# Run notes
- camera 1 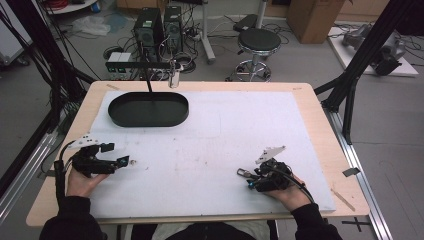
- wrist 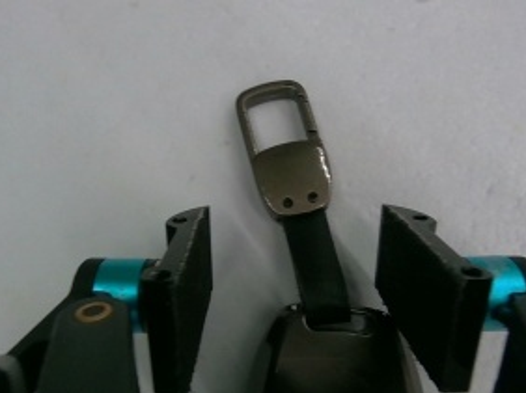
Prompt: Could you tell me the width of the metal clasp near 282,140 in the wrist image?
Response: roughly 0.019 metres

